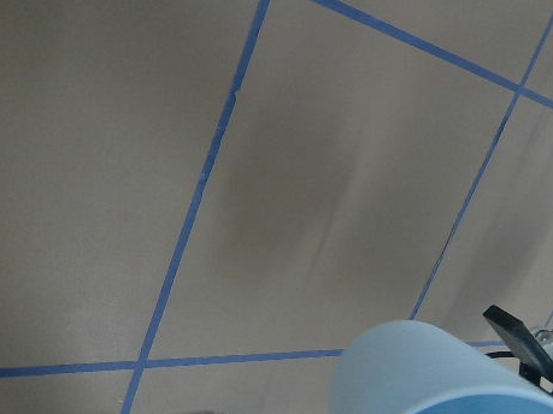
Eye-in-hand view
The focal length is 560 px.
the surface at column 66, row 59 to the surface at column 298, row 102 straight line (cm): 21
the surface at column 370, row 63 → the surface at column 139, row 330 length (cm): 35
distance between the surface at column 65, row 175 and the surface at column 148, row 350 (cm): 21
